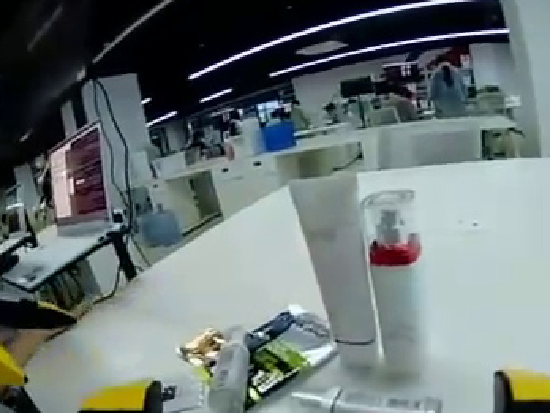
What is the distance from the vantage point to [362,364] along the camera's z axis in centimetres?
28.8

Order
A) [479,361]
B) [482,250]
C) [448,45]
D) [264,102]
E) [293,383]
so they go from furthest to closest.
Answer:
[264,102], [448,45], [482,250], [293,383], [479,361]

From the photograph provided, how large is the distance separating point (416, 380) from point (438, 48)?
5682 mm

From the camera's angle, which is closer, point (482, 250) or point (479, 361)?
point (479, 361)

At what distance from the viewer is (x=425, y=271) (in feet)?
1.396

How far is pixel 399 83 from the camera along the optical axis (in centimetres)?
459.9

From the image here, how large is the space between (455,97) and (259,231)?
3748mm

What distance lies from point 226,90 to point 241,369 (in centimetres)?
599.5

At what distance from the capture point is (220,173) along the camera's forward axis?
331.7 cm

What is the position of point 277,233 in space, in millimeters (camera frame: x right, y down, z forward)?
(5, 62, 774)

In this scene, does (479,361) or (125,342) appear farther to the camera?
(125,342)

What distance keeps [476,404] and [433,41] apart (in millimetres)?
5724

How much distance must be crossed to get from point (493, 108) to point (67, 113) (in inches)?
239.37

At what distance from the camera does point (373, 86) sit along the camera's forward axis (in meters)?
4.758

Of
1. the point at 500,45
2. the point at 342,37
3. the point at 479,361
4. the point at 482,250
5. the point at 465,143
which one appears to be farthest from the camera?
the point at 342,37

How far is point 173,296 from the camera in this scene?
582 millimetres

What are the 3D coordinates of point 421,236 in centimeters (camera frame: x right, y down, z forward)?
(25.3, 5.0, 53.6)

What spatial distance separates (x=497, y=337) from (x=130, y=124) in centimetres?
539.8

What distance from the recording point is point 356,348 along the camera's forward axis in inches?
11.25

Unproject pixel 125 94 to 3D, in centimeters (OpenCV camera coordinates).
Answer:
(-244.7, -181.5, 477.5)

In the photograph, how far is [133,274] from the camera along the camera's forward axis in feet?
2.845

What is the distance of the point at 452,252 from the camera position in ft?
1.486

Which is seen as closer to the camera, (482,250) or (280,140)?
(482,250)
